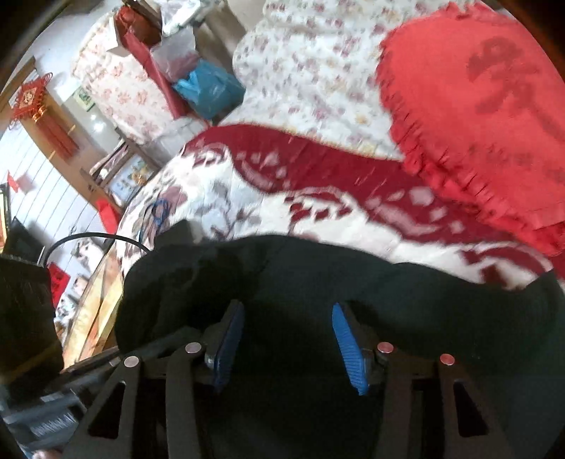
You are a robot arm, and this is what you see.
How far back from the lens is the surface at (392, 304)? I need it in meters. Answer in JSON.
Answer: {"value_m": 0.117}
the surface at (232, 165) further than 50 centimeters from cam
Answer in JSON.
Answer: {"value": false}
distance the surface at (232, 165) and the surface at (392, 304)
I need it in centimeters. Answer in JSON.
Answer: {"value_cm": 33.3}
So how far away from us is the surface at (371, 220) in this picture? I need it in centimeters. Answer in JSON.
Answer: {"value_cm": 20.3}
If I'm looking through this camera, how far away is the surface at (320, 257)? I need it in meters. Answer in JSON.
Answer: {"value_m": 0.150}
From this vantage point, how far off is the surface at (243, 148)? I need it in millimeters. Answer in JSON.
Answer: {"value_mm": 363}
